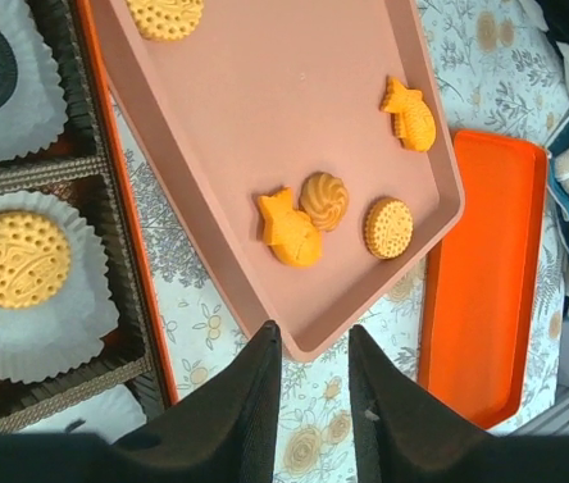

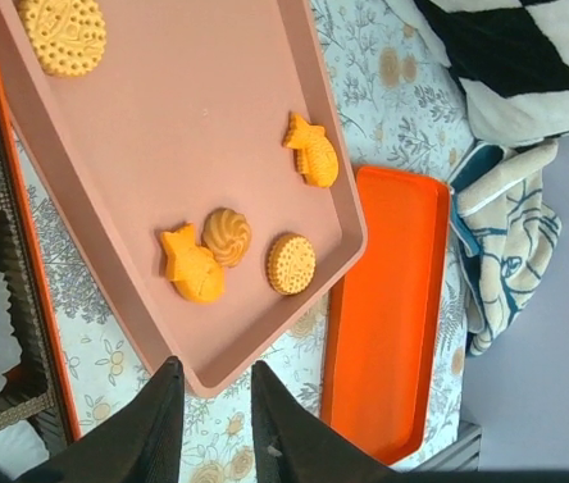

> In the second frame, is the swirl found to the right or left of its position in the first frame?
Left
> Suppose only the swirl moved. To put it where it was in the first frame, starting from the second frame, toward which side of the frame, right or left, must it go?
Right
